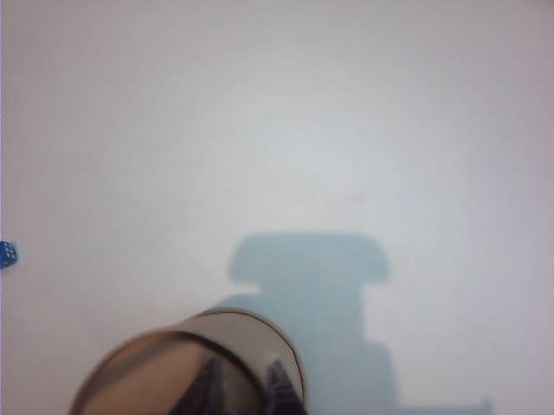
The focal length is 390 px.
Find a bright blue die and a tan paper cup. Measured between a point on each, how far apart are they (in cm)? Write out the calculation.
Bright blue die: pixel (7, 254), depth ≈ 21.3 cm
Tan paper cup: pixel (165, 367), depth ≈ 10.5 cm
Offset across the image ≈ 11.9 cm
Depth offset = 21.3 − 10.5 = 10.8 cm
Straight-line distance = √(offset across the image² + depth offset²) = √(11.9² + 10.8²) = 16.1 cm
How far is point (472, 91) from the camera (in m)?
0.257
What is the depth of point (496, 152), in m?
0.243
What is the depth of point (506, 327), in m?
0.210
